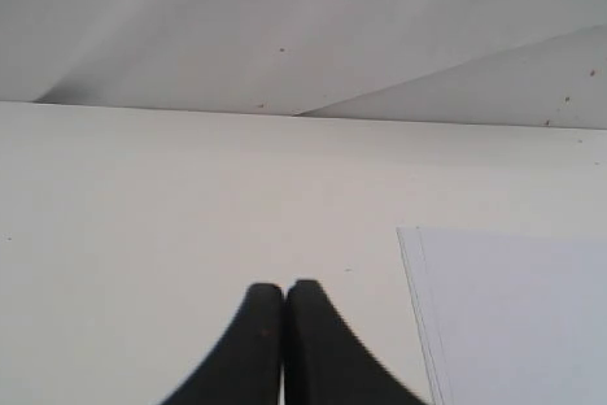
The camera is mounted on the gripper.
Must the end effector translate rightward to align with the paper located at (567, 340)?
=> yep
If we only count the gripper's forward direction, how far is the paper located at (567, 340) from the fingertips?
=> 243 mm.
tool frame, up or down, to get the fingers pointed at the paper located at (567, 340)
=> Down.
